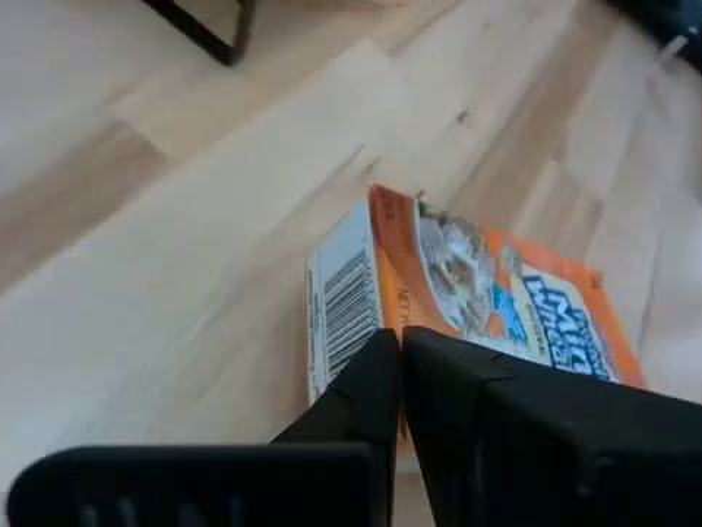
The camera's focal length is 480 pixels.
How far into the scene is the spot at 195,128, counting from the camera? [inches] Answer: 7.8 in
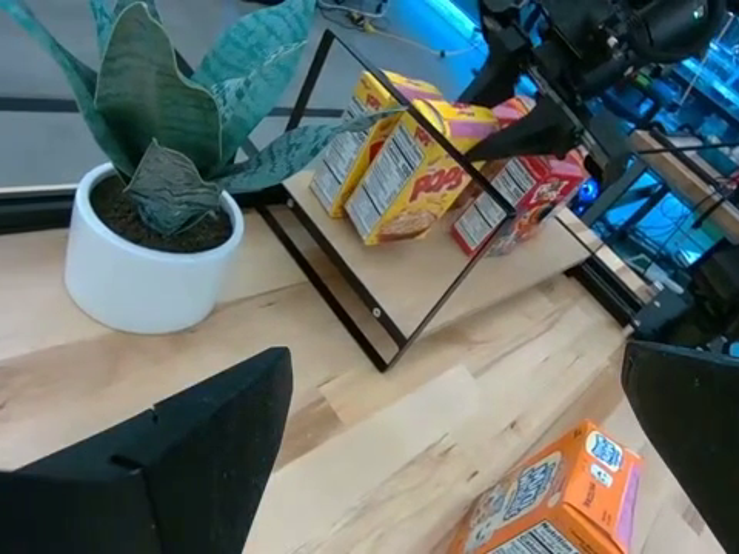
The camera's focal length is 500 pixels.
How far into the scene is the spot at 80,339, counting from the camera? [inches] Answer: 12.6 in
